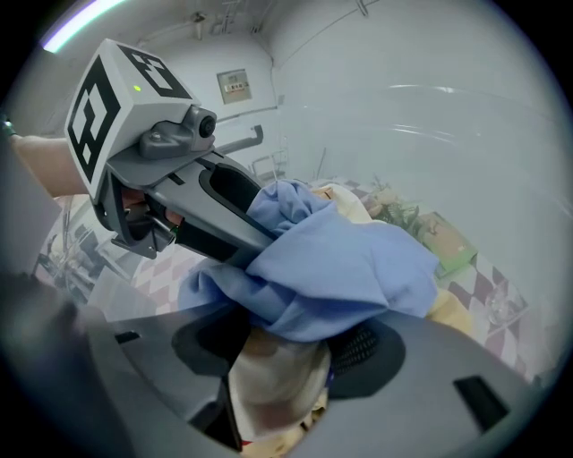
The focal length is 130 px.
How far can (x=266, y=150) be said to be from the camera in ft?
7.258

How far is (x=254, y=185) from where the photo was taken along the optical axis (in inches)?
5.16

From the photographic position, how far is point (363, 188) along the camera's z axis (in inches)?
19.52

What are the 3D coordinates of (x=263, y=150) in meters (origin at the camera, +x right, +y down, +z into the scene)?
(-0.397, -1.468, 2.197)

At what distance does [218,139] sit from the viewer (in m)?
1.803

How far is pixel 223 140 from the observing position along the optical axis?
184.4cm

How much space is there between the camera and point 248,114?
1747 mm

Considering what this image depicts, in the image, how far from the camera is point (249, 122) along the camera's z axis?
1.829m

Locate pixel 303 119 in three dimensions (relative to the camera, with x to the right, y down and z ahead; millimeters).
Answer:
(233, -1520, 1499)

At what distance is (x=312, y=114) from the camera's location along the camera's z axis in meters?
1.331

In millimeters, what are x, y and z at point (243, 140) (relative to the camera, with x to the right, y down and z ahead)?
(-99, -212, 271)

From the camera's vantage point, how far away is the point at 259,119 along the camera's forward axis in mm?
1849
